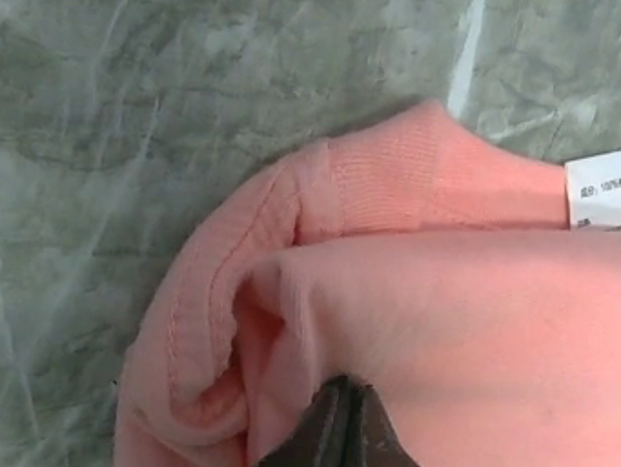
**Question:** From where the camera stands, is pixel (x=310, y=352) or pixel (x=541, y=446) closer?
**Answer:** pixel (x=310, y=352)

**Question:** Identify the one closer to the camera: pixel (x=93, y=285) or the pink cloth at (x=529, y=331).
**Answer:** pixel (x=93, y=285)

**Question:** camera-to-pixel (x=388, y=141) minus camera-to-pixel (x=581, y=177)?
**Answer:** about -29 millimeters

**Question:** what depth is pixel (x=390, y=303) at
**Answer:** about 145 millimeters

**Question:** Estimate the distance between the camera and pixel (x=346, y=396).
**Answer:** about 132 millimeters

